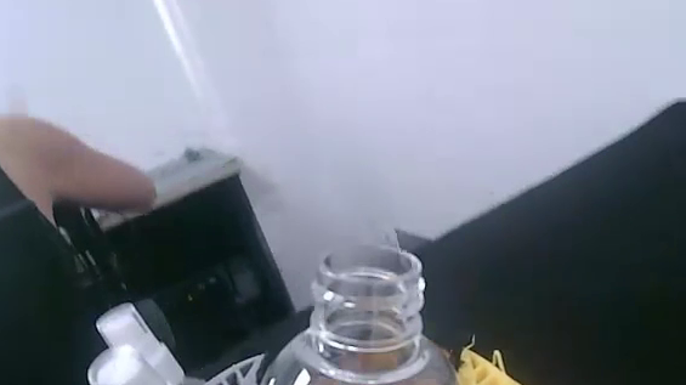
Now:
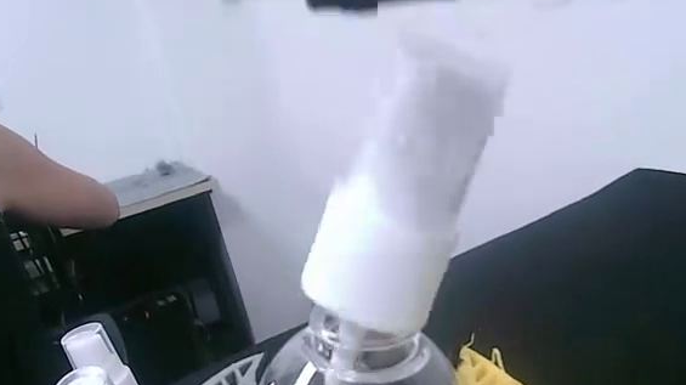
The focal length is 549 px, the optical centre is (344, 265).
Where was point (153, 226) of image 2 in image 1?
[187, 211]
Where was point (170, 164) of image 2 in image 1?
[197, 150]
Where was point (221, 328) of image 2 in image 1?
[263, 306]
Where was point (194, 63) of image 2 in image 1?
[210, 44]
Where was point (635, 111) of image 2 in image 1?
[670, 40]
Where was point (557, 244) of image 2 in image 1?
[596, 189]
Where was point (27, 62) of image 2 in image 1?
[49, 61]
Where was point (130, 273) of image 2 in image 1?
[170, 260]
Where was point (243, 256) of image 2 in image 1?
[277, 233]
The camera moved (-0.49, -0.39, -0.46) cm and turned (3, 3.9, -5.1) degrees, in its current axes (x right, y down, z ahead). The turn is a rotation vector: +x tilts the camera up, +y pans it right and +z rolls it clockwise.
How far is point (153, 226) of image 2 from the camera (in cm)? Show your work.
Same point in image 1: (187, 211)
Lens distortion: small
Without the rotation = (187, 211) rotated by (-3, -3.9, 5.1) degrees = (151, 223)
Shift in y = 223 - 226 = -3 px, too small to triangulate
Depth ~ 139.2 cm
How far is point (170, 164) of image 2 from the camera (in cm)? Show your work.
Same point in image 1: (197, 150)
Lens distortion: small
Without the rotation = (197, 150) rotated by (-3, -3.9, 5.1) degrees = (168, 163)
Shift in x = 168 - 170 = -2 px, too small to triangulate
Depth ~ 167.6 cm
